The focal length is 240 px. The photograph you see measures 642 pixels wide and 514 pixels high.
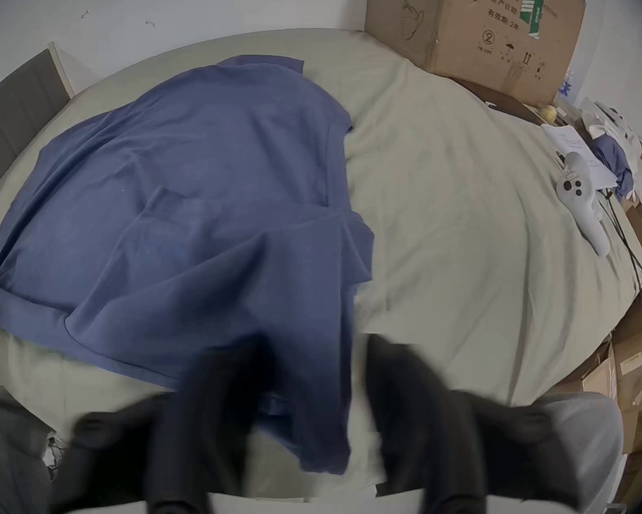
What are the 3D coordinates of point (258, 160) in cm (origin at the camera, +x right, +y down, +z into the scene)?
(-5.6, -8.6, 19.5)

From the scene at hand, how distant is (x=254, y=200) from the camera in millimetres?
170

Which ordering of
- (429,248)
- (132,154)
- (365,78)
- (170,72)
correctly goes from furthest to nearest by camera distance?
(170,72) > (365,78) > (132,154) > (429,248)

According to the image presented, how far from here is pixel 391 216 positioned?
17.8cm

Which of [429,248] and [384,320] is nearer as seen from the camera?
[384,320]

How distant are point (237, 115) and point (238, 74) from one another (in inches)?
4.11

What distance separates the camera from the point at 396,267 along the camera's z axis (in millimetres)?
158

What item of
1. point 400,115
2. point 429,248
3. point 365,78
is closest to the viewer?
point 429,248

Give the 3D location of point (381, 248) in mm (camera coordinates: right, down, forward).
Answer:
(43, -6, 164)

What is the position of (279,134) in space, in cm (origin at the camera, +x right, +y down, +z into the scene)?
(-4.0, -12.0, 20.8)

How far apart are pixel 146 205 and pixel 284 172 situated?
12.6 cm

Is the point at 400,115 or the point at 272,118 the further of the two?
the point at 400,115

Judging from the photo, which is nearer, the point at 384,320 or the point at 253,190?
the point at 384,320

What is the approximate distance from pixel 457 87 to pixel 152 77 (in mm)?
739

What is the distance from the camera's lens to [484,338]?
133mm

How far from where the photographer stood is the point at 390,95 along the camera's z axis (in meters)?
0.29

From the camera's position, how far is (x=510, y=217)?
18.9 cm

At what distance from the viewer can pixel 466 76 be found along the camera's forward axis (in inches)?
15.85

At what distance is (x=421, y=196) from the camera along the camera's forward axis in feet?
0.62

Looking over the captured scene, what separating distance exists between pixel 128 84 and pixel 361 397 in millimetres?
841

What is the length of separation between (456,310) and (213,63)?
0.63 metres

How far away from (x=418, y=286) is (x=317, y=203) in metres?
0.09

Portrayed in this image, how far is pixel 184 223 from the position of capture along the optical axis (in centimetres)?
15.5
